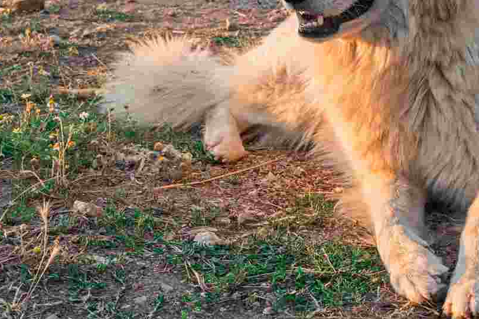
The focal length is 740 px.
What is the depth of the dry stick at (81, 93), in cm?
446.9
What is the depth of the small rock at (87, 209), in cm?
300.6
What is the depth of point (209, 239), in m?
2.900
